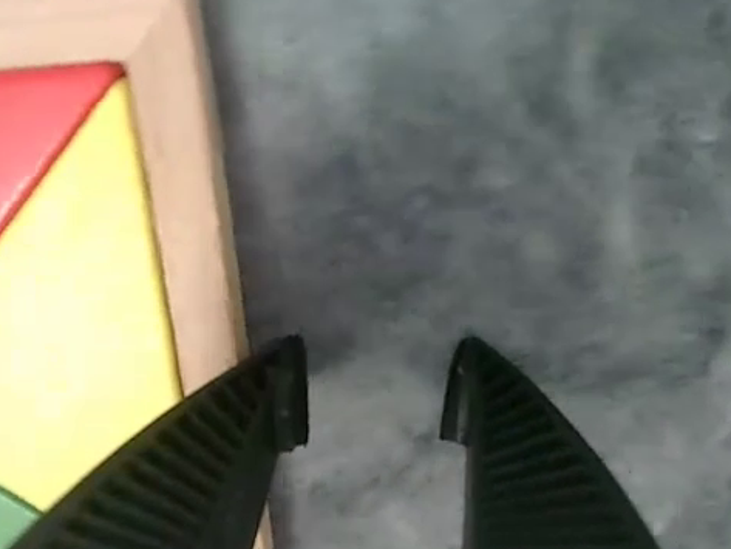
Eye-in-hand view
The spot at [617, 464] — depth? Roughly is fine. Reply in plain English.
Around 13 cm.
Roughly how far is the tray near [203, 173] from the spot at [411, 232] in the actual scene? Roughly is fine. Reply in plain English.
Looks like 3 cm.
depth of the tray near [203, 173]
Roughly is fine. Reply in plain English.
Depth: 10 cm.
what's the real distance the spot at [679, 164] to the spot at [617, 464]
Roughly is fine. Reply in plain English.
approx 6 cm
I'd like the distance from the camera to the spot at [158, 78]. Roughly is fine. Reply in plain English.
Estimated at 10 cm.
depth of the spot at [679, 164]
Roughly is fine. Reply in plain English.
About 11 cm from the camera.
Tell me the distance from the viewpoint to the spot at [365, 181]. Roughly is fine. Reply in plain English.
Around 11 cm.
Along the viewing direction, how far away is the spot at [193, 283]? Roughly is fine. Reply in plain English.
About 11 cm.
